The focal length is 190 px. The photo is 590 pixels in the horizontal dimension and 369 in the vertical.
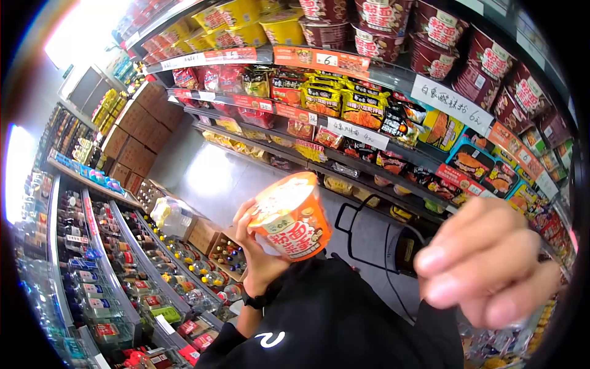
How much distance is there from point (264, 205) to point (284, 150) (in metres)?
1.046

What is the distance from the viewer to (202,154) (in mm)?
2017

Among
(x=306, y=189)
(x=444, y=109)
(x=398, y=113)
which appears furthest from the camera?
(x=398, y=113)

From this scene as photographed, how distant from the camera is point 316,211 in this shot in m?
0.296

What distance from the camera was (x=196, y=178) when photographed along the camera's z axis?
1.965 meters

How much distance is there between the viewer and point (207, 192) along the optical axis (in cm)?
183.4

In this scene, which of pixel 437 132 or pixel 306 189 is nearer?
pixel 306 189

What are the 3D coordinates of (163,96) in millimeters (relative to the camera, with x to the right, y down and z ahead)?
(-1680, -1158, 1750)

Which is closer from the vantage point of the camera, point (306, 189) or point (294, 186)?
point (306, 189)

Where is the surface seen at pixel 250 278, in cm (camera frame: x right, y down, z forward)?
(-8.9, 18.0, 33.7)

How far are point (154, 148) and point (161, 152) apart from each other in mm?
136

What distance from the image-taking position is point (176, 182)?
6.751ft

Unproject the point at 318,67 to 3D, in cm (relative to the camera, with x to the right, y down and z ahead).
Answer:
(6.4, -34.8, 46.6)

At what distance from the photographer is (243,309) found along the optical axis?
1.081 feet

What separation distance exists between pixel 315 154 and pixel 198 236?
1132 mm

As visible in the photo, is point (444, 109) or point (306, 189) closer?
point (306, 189)

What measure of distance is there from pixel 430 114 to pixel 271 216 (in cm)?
63.3

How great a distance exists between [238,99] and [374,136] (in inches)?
26.83

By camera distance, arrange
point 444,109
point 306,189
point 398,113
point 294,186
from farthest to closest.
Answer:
1. point 398,113
2. point 444,109
3. point 294,186
4. point 306,189

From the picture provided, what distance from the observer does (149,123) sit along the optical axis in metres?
1.896

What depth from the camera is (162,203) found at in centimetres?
117.3

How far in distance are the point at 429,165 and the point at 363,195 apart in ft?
1.898

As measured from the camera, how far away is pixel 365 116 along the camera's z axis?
62.2cm
